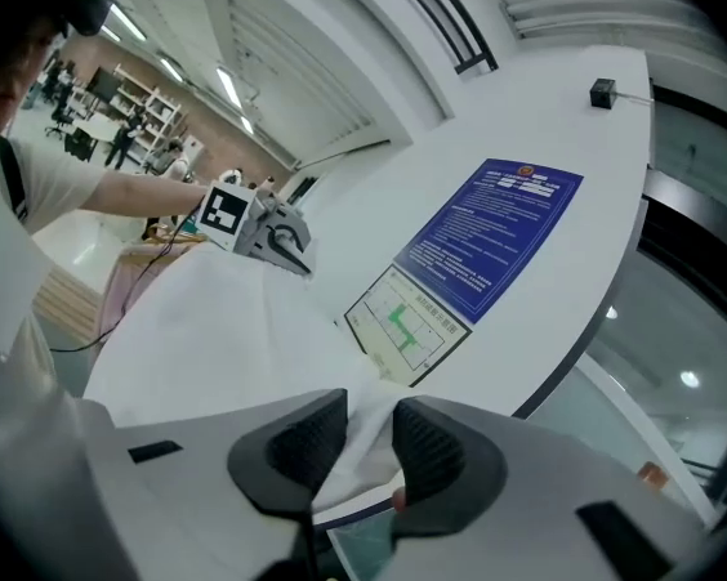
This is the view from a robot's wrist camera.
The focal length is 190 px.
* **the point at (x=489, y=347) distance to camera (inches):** 11.4
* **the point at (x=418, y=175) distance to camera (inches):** 27.9
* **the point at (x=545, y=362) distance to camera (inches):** 8.7
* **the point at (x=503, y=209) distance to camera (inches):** 15.0
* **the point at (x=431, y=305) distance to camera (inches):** 15.8
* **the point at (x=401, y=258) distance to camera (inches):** 20.9
